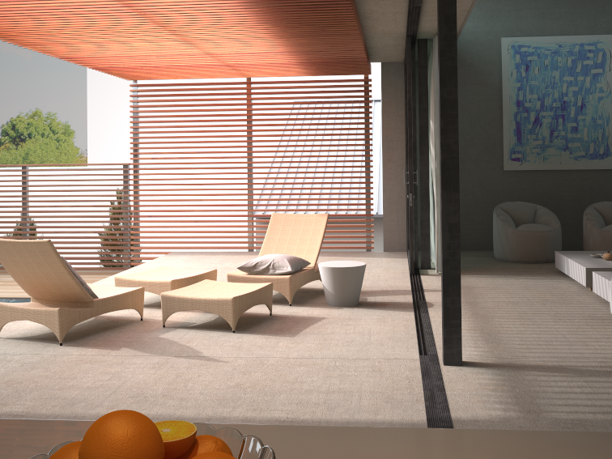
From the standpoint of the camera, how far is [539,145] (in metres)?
10.8

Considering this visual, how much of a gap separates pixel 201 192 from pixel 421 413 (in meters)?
15.5

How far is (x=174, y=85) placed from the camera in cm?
1152

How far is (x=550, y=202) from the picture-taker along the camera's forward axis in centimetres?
1087

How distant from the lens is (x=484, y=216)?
11017 mm

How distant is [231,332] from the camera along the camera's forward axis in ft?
19.8

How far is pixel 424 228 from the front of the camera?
9.13 meters

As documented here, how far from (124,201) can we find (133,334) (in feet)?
20.2

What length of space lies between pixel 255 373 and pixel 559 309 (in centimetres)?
317

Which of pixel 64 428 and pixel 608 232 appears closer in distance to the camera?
pixel 64 428

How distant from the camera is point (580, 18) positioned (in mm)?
10556

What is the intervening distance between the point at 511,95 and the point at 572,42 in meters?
1.22

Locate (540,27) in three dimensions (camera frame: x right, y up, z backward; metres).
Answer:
(3.61, 3.10, -10.64)

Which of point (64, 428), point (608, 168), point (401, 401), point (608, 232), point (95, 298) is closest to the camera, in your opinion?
point (64, 428)

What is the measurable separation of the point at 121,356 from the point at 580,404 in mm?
3131

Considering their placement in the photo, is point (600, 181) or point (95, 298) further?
point (600, 181)

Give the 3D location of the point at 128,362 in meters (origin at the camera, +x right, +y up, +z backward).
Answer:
(-1.24, -0.92, -5.18)

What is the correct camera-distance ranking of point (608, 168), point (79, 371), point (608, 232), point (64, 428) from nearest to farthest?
1. point (64, 428)
2. point (79, 371)
3. point (608, 232)
4. point (608, 168)

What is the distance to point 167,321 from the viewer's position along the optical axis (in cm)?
648

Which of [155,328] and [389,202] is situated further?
[389,202]

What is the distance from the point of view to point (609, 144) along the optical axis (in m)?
10.6

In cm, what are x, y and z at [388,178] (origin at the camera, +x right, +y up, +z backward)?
(130, 80, -1115)

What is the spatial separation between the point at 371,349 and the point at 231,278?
89.6 inches
